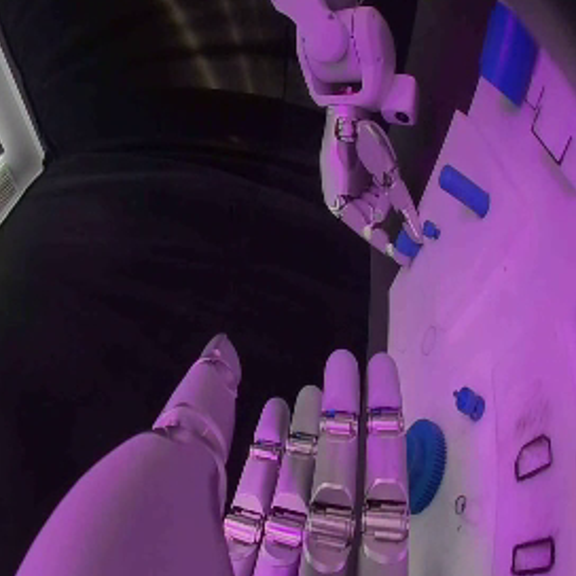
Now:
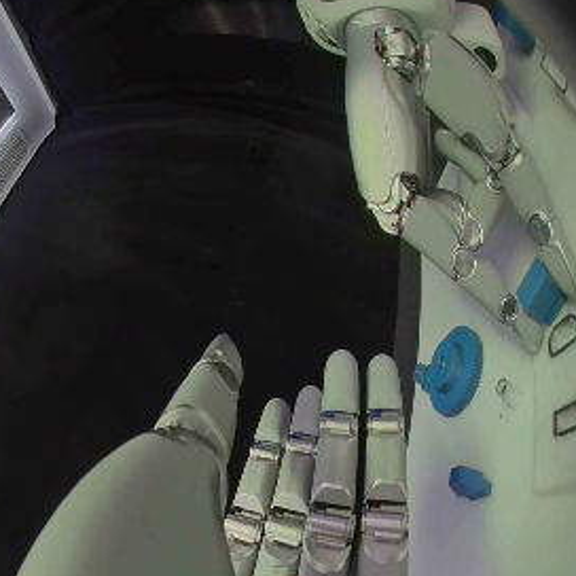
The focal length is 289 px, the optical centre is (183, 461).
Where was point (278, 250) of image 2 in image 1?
[251, 311]
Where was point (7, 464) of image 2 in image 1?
out of view
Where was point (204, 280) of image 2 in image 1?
[176, 340]
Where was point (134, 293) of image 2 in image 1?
[107, 350]
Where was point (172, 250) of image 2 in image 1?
[147, 308]
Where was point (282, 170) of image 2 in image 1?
[259, 227]
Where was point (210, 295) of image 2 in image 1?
[182, 356]
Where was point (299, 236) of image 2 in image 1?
[273, 296]
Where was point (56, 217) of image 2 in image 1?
[37, 263]
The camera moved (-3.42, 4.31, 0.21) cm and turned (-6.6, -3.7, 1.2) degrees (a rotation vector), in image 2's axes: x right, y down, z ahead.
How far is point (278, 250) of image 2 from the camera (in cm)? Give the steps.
Same point in image 1: (251, 311)
Lens distortion: too large to triangulate
Depth ≈ 70.0 cm
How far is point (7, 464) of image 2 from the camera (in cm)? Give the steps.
Same point in image 1: out of view, so can't triangulate
Depth ≈ 80.1 cm
